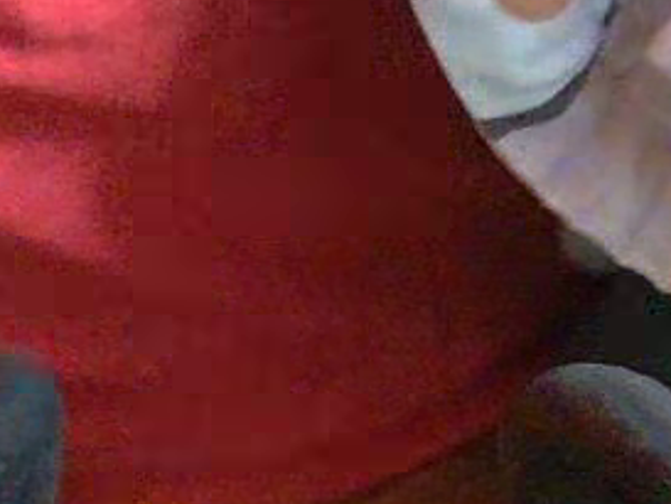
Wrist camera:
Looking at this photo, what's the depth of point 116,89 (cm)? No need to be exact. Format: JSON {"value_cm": 31}
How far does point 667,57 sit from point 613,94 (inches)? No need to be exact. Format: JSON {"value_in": 1}
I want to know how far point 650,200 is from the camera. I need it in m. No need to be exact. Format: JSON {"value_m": 0.34}
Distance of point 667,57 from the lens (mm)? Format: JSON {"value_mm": 303}
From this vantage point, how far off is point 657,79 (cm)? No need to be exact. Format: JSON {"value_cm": 31}
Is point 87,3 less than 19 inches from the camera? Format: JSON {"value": true}
